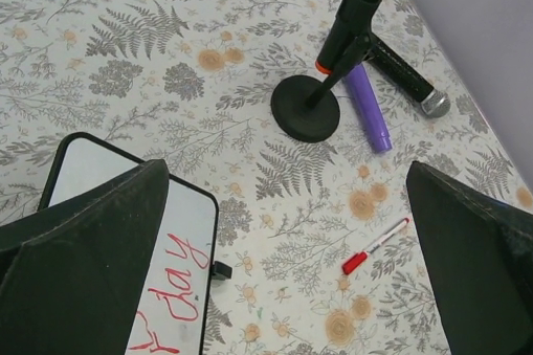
How far does the hand need to go straight ahead to be even with the whiteboard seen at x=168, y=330 (centimeters)? Reply in plain English.
Answer: 1.2 cm more.
The whiteboard sideways from the fingers: how far (centimeters)? Reply in plain English.
Answer: Roughly 11.6 cm to the left for the whiteboard.
